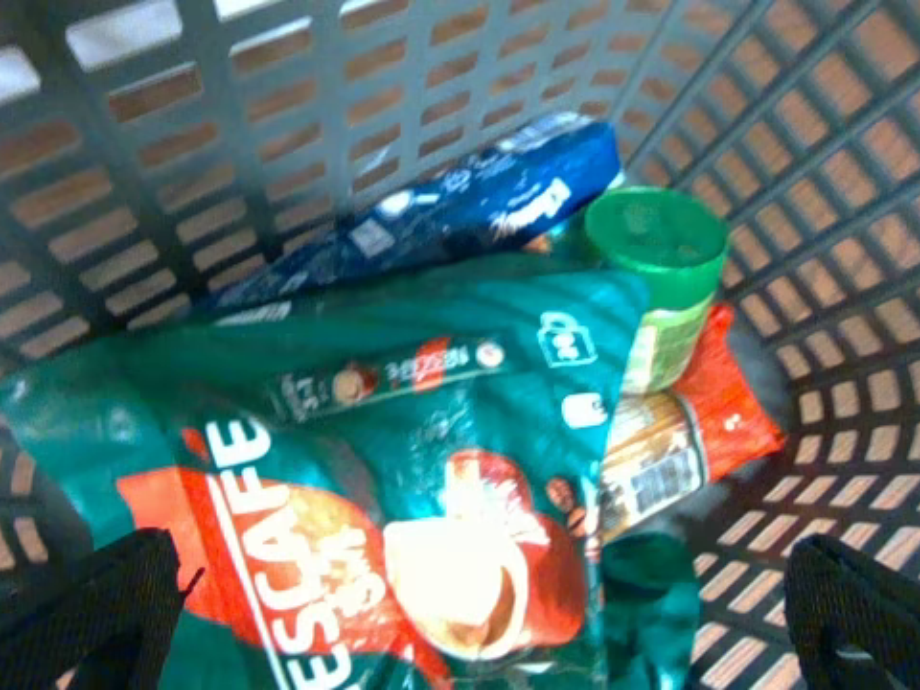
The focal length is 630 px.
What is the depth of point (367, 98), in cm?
21.4
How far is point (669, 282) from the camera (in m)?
0.267
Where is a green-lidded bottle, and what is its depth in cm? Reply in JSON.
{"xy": [654, 230], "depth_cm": 27.3}
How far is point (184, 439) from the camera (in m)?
0.191
